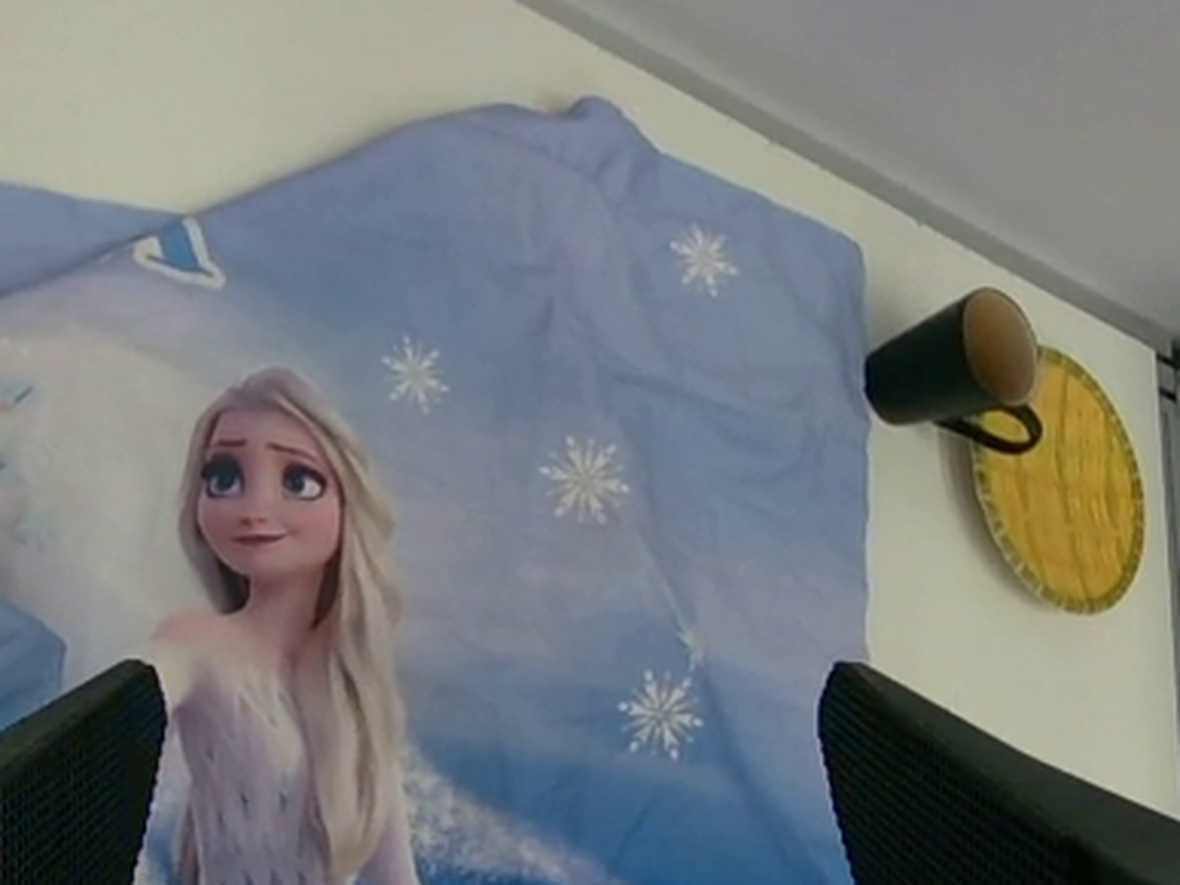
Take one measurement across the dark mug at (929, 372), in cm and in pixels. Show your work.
Actual size: about 9.3 cm
Endpoints: (867, 372), (1038, 372)
Size in pixels = 1038 - 867 = 171 px
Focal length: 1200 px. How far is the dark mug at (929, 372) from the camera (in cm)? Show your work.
Depth = focal length * actual size / size in pixels = 1200 * 9.3 / 171 = 65.3 cm
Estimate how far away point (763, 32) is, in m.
0.662
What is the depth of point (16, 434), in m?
0.427
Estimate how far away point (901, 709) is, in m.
0.125
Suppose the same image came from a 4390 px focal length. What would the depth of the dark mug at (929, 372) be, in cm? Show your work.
Depth = focal length * actual size / size in pixels = 4390 * 9.3 / 171 = 238.8 cm
